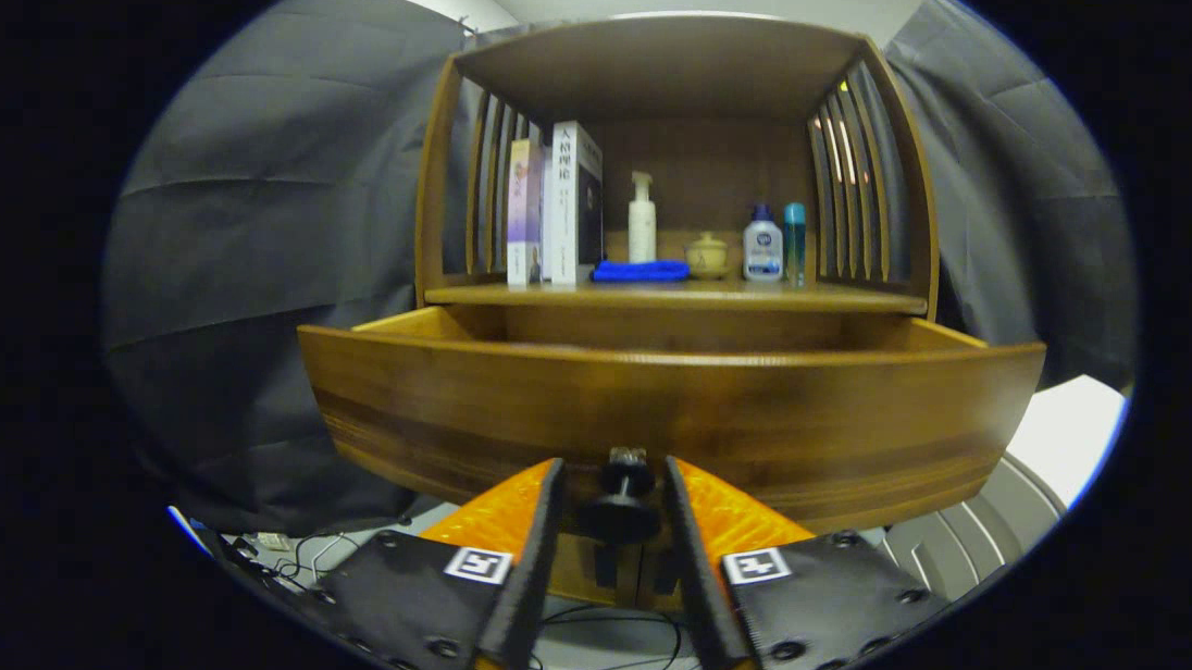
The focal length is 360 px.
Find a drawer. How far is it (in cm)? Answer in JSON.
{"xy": [848, 413], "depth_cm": 13.0}
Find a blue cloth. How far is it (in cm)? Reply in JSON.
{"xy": [665, 269], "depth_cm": 49.3}
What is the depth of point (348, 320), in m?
0.710
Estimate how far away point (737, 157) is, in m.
0.583
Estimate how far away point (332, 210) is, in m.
0.643
